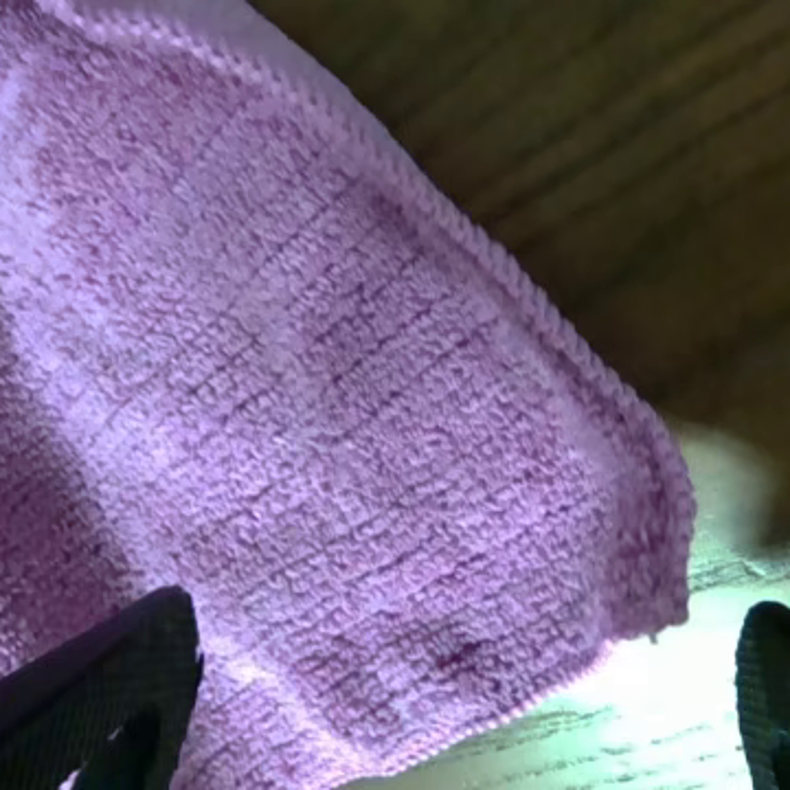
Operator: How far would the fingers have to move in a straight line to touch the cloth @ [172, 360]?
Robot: approximately 2.9 in
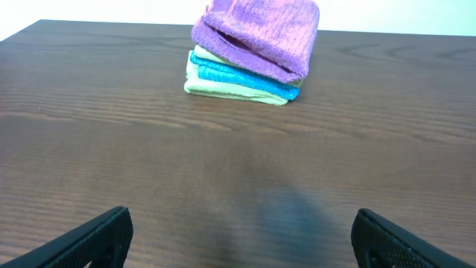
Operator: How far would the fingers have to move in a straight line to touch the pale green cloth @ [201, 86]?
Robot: approximately 11.0 in
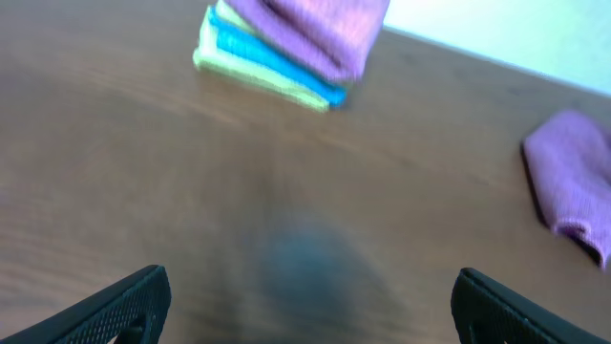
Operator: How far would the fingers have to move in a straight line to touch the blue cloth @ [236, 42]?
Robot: approximately 11.0 in
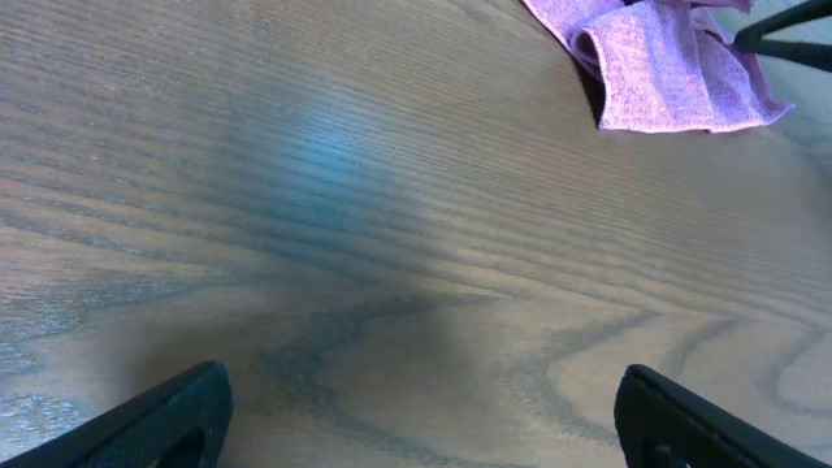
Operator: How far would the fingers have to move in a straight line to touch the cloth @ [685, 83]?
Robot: approximately 14.2 in
